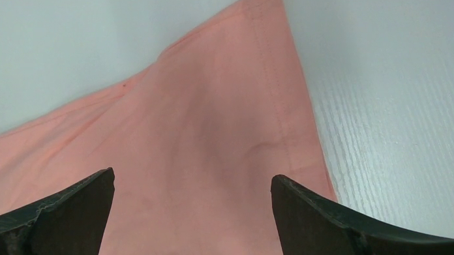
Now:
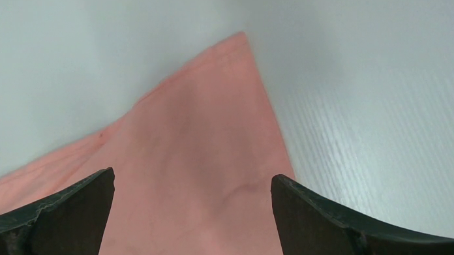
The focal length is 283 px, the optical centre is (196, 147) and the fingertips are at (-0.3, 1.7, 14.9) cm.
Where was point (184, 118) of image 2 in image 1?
[209, 70]
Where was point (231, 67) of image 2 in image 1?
[262, 20]
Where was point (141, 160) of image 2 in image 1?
[163, 112]
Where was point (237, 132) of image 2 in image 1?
[263, 88]
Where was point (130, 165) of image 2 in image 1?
[151, 115]
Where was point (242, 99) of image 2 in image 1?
[271, 53]
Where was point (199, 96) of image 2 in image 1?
[227, 48]
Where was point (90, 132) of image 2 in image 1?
[115, 82]
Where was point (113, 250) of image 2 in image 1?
[128, 201]
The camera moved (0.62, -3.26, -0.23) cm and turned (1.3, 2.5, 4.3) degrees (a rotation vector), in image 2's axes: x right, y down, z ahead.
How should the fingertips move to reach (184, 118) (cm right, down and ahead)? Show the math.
Same point in image 1: (209, 70)
Lens distortion: small
Corrected for the turn = (209, 70) rotated by (-1.3, -2.5, -4.3) degrees = (191, 77)
Parallax in y = 77 − 118 = -41 px
Pixels from centre = 77 − 147 = -70 px
Depth = (focal length × move down − pixels from centre × move ahead) ÷ parallax = (283 × (-3.26) − (-70) × (-0.23)) ÷ (-41) = (-922.58 − 16.1) ÷ (-41) = -938.68 ÷ (-41) = 22.9 cm
Right of the camera = (x − centre x) × depth ÷ focal length = (184 − 196) × 22.9 ÷ 283 = -1.0 cm
Down from the camera = (y − centre y) × depth ÷ focal length = (118 − 147) × 22.9 ÷ 283 = -2.3 cm
From the fingertips = (right, down, depth) − fingertips = (-1.0, -2.3, 22.9) − (-0.3, 1.7, 14.9) = (-0.7, -4.0, 8.0) cm
Between the fingers? no
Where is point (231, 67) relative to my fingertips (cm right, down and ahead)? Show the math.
Same point in image 1: (262, 20)
Lens distortion: small
Corrected for the turn = (262, 20) rotated by (-1.3, -2.5, -4.3) degrees = (239, 25)
Parallax in y = 25 − 67 = -42 px
Pixels from centre = 25 − 147 = -122 px
Depth = (focal length × move down − pixels from centre × move ahead) ÷ parallax = (283 × (-3.26) − (-122) × (-0.23)) ÷ (-42) = (-922.58 − 28.06) ÷ (-42) = -950.64 ÷ (-42) = 22.6 cm
Right of the camera = (x − centre x) × depth ÷ focal length = (231 − 196) × 22.6 ÷ 283 = 2.8 cm
Down from the camera = (y − centre y) × depth ÷ focal length = (67 − 147) × 22.6 ÷ 283 = -6.4 cm
From the fingertips = (right, down, depth) − fingertips = (2.8, -6.4, 22.6) − (-0.3, 1.7, 14.9) = (3.1, -8.1, 7.7) cm
Between the fingers? no
